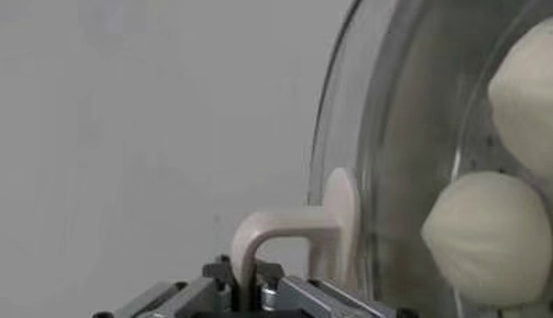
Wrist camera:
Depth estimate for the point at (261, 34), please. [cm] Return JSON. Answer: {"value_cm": 51.0}
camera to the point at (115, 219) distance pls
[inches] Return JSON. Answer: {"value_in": 20.0}
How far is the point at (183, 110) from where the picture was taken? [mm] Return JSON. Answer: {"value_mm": 506}
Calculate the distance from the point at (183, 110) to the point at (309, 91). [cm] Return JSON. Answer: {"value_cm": 14.2}
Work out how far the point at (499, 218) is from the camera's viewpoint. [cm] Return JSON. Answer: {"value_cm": 25.9}
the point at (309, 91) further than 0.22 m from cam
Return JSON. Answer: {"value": true}
